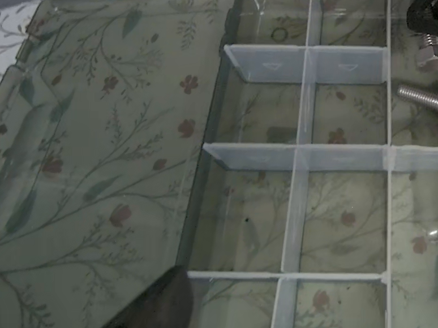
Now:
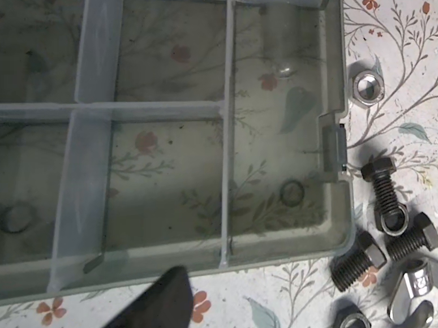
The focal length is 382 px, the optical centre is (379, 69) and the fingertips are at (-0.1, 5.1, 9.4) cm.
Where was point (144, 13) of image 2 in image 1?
[322, 184]
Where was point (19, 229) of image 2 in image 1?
out of view
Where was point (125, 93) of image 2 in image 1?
[307, 254]
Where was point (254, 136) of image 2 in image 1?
[408, 301]
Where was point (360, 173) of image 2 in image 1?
out of view
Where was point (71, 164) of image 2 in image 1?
[275, 325]
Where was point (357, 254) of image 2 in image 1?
out of view
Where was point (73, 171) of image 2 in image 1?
out of view
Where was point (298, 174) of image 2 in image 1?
out of view
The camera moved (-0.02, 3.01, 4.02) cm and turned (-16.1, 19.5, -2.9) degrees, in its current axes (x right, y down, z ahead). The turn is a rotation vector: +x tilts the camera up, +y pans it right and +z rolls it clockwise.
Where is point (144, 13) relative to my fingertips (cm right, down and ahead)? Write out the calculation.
In image 1: (322, 184)
Lens distortion: small, but non-square pixels can throw off triangulation
Estimated depth ~ 24.0 cm
Right of the camera ~ -14.8 cm
Down from the camera ~ -3.3 cm
From the fingertips = (right, down, depth) - fingertips = (-14.8, -3.3, 24.0) - (-0.1, 5.1, 9.4) = (-14.7, -8.4, 14.6) cm
Between the fingers? no
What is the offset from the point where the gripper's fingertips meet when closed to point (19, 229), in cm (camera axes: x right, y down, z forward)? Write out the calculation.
In image 1: out of view, so can't triangulate
Estimated depth ~ 20.0 cm
Right of the camera ~ -19.0 cm
Down from the camera ~ 7.9 cm
From the fingertips = (right, down, depth) - fingertips = (-19.0, 7.9, 20.0) - (-0.1, 5.1, 9.4) = (-18.9, 2.8, 10.6) cm
Between the fingers? no
